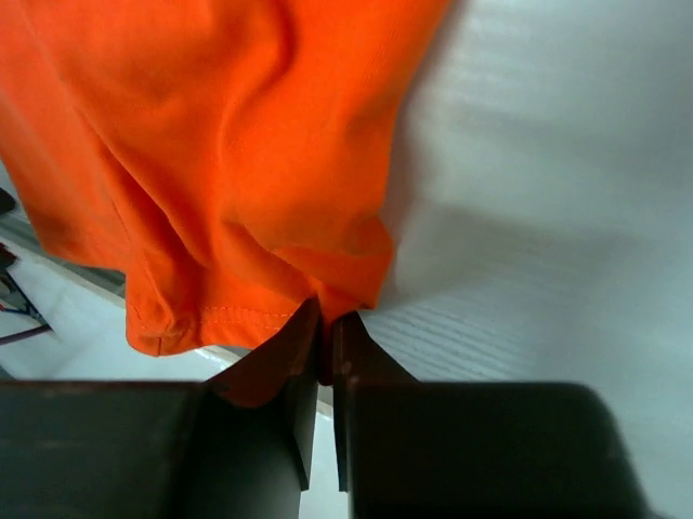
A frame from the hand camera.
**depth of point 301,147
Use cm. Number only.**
10.5

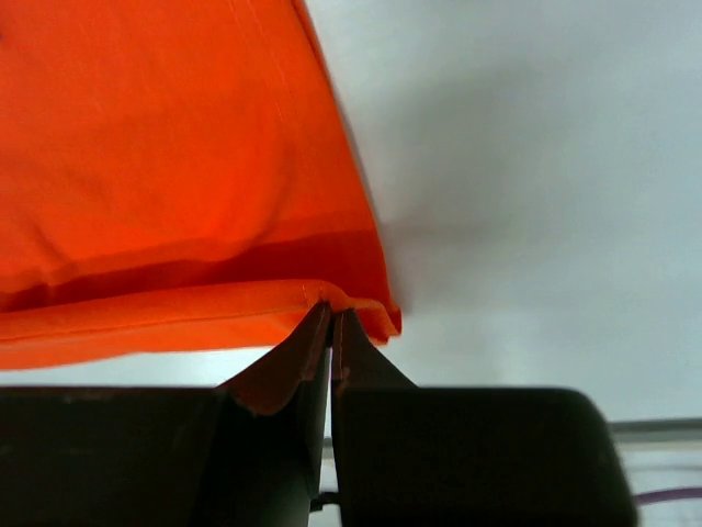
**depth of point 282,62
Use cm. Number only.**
12.7

